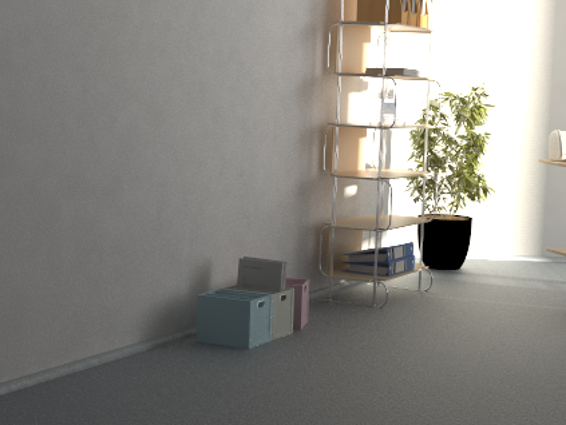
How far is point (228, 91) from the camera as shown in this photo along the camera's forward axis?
5152 millimetres

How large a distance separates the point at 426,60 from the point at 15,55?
393 centimetres

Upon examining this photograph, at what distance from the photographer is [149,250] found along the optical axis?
4743mm

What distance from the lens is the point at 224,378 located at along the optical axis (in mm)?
4298

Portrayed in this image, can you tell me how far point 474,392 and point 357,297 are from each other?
1.90 meters

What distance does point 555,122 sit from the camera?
748 cm

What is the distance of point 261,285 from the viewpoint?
5064 mm

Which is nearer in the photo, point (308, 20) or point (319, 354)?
point (319, 354)

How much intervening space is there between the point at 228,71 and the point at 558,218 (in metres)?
3.20

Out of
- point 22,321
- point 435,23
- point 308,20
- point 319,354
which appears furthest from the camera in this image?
point 435,23

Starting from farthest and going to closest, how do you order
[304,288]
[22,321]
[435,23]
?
[435,23] > [304,288] > [22,321]

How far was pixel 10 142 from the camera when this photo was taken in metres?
4.00

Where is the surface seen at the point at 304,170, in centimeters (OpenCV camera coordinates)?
(11, -21, 583)

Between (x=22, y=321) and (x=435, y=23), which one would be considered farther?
(x=435, y=23)

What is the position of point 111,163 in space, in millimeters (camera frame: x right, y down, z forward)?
(-627, -182, 4484)

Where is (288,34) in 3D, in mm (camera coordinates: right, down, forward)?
(27, -837, 5574)

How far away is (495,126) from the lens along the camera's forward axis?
750 centimetres

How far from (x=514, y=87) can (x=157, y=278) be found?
137 inches

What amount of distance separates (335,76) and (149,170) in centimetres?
164

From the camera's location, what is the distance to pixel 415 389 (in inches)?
165

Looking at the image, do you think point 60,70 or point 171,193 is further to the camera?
point 171,193

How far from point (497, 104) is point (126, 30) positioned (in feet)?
11.7

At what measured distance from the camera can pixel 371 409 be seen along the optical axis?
3920mm
